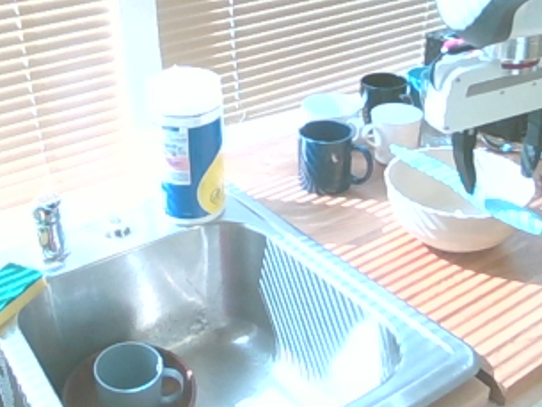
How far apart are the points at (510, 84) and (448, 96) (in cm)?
8.2
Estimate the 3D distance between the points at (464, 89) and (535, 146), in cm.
14.8
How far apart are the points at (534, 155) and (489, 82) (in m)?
0.136
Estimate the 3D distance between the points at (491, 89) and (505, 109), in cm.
3.4
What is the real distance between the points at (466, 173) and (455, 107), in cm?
9.8
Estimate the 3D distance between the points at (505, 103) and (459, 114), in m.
0.061
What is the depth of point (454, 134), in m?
0.810
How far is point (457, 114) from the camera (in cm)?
77.0
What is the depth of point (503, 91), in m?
0.779
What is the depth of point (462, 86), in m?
0.757
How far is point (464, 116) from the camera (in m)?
0.774
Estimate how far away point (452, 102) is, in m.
0.761
